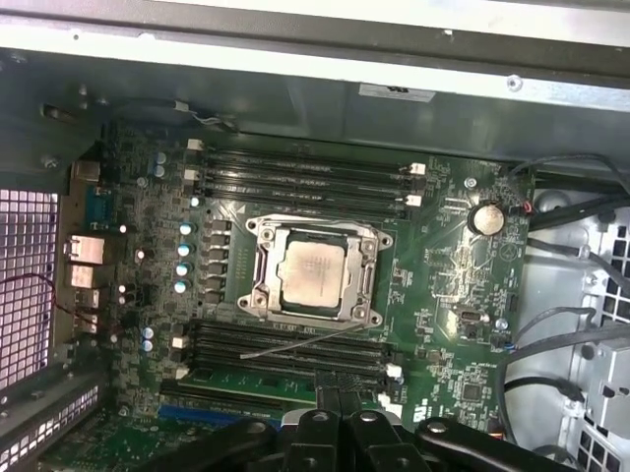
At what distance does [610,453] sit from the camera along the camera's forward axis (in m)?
0.256

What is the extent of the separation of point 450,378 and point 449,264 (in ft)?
0.272

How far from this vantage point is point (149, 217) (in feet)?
0.926

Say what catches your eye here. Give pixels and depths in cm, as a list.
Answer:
- green board (444, 295): 27.6 cm
- cpu (311, 277): 27.1 cm

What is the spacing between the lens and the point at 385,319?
27.9cm

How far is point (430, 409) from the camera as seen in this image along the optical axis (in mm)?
282

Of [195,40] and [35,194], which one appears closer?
[195,40]

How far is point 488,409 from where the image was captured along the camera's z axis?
28.0 cm

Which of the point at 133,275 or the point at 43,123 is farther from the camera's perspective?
the point at 133,275

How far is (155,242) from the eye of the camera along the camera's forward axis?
283mm

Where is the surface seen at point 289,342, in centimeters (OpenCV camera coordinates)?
(-1.7, 7.3, 28.1)

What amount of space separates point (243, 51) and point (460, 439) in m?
0.130

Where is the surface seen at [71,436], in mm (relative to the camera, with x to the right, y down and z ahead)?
(-154, 124, 245)

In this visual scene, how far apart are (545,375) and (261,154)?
265mm

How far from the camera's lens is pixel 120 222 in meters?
0.283

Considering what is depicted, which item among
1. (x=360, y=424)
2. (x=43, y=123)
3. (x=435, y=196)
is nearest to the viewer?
(x=360, y=424)

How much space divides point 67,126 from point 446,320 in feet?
0.869

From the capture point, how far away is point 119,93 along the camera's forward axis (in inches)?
8.20
